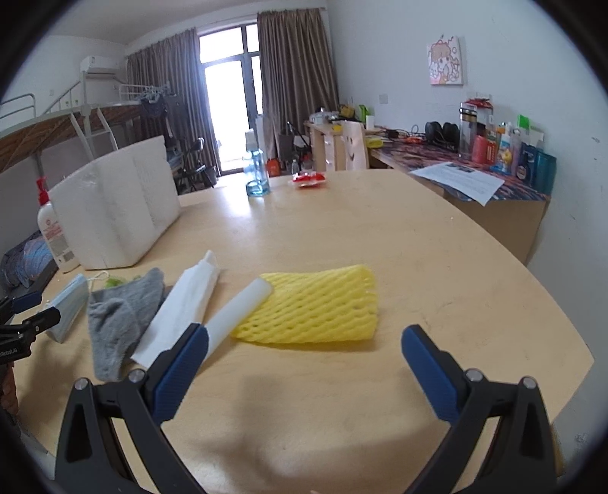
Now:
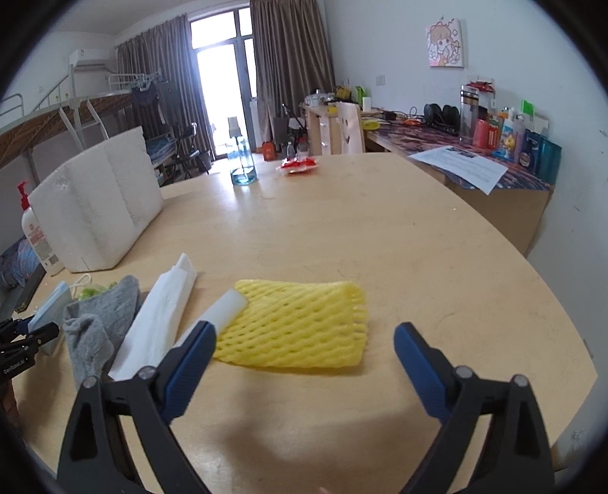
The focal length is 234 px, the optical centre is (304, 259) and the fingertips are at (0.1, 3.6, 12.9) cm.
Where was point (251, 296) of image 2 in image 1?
[275, 285]
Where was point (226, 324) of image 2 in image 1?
[252, 309]
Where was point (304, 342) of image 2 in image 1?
[325, 316]
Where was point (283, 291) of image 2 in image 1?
[305, 277]
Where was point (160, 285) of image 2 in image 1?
[188, 277]
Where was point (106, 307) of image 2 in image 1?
[133, 295]
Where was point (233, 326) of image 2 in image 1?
[259, 310]
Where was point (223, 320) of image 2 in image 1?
[248, 307]
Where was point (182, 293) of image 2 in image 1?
[208, 285]
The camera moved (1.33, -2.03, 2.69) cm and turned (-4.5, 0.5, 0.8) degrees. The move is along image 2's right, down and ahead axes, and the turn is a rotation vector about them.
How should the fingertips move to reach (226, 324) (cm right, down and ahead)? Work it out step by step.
Match in image 1: (252, 309)
Lens distortion: too large to triangulate
Estimated depth ≈ 14.7 cm
Right of the camera ≈ -5.3 cm
Down from the camera ≈ 4.4 cm
Offset = (right, down, depth) - fingertips = (-5.3, 4.4, 14.7) - (0.1, 3.6, 12.9) = (-5.4, 0.8, 1.8) cm
Between the fingers? no
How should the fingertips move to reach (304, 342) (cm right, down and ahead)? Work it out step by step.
Match in image 1: (325, 316)
Lens distortion: small
Corrected for the turn = (325, 316) rotated by (4.5, -0.5, -0.8) degrees = (323, 297)
Shift in y = 297 - 342 = -45 px
Pixels from centre = 297 - 259 = 38 px
Depth = (focal length × move down - pixels from centre × move ahead) / shift = (234 × (-2.03) - 38 × 2.69) / (-45) = (-475.02 - 102.22) / (-45) = -577.24 / (-45) = 12.8 cm
Right of the camera ≈ 0.0 cm
Down from the camera ≈ 4.8 cm
Offset = (right, down, depth) - fingertips = (0.0, 4.8, 12.8) - (0.1, 3.6, 12.9) = (-0.1, 1.2, -0.1) cm
Between the fingers? maybe
